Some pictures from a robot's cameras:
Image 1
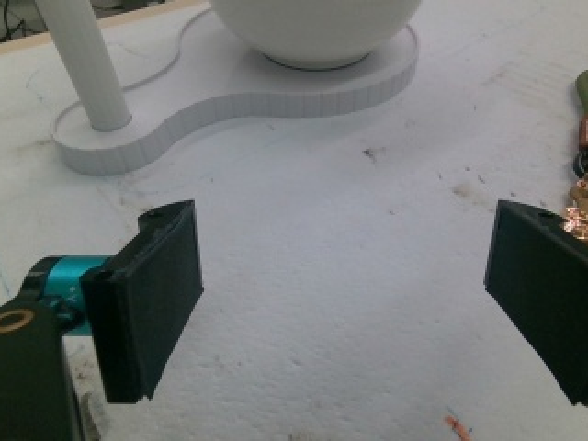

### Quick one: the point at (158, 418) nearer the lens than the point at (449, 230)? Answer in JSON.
{"answer": true}

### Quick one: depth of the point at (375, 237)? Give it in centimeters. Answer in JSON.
{"answer_cm": 17.2}

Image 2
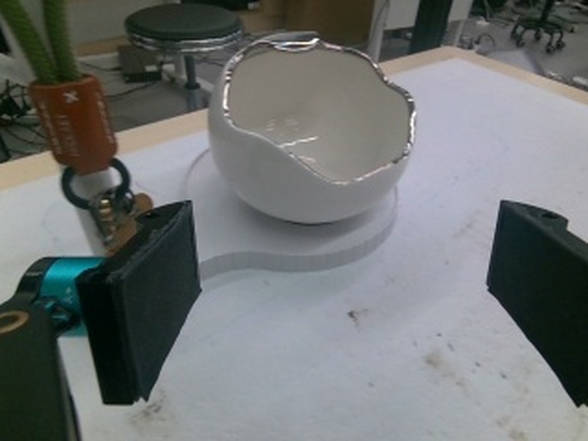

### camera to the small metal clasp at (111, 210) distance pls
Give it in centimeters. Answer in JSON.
{"answer_cm": 17.8}

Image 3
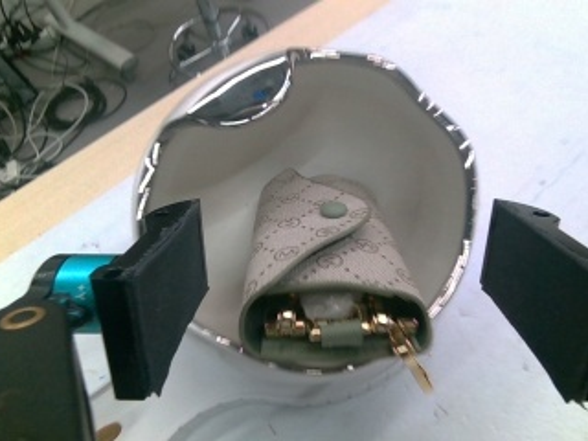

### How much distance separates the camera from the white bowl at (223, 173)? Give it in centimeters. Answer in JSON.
{"answer_cm": 19.9}

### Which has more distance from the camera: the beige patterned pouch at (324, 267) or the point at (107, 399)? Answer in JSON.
{"answer": "point at (107, 399)"}

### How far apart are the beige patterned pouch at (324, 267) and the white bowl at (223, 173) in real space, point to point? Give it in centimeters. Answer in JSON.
{"answer_cm": 8.8}

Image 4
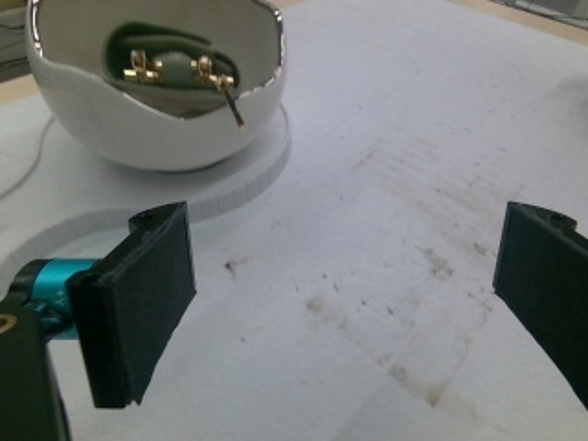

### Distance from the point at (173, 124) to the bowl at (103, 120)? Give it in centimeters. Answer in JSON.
{"answer_cm": 3.4}

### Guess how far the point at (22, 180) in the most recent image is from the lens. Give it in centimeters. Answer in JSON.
{"answer_cm": 24.0}

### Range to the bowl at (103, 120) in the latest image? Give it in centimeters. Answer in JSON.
{"answer_cm": 19.5}

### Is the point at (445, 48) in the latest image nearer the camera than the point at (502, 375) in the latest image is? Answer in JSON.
{"answer": false}

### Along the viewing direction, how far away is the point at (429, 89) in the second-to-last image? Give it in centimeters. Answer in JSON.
{"answer_cm": 29.2}

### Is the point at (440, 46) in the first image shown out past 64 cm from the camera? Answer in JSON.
{"answer": false}

